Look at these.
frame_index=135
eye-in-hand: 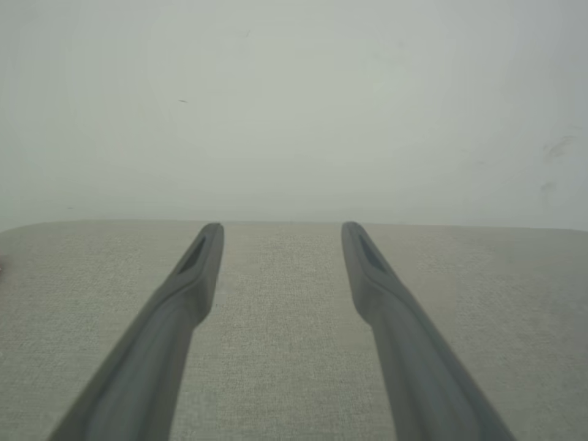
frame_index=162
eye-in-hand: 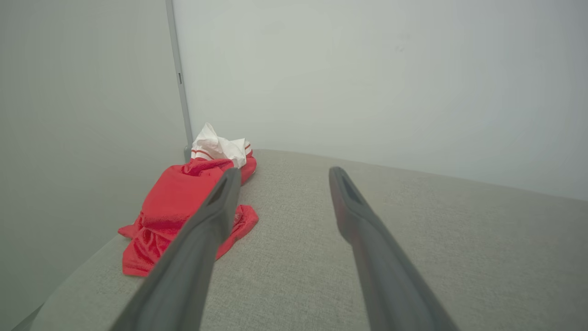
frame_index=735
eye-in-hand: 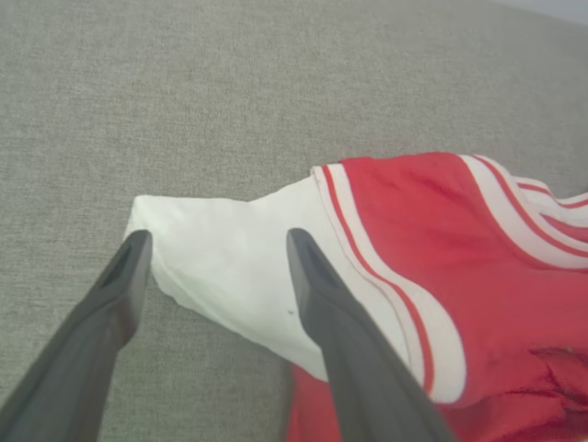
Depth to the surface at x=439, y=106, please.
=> I'd estimate 0.255 metres.
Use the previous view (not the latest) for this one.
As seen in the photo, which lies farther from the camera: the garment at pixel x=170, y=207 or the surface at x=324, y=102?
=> The surface at x=324, y=102 is the more distant one.
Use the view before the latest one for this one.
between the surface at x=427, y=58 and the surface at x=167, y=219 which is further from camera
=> the surface at x=427, y=58
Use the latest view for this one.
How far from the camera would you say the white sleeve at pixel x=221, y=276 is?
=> Roughly 0.143 metres.
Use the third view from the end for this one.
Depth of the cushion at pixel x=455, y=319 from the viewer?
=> It's roughly 0.302 metres from the lens.
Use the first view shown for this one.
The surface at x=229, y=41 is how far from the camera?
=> I'd estimate 0.520 metres.
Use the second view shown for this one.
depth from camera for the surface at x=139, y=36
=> Roughly 0.632 metres from the viewpoint.
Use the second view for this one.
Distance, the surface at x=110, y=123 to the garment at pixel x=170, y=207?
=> Best guess: 0.492 metres.
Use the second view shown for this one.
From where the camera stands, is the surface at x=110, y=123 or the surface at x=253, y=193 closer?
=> The surface at x=253, y=193 is in front.
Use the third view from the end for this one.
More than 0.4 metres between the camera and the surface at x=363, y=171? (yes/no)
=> Yes.
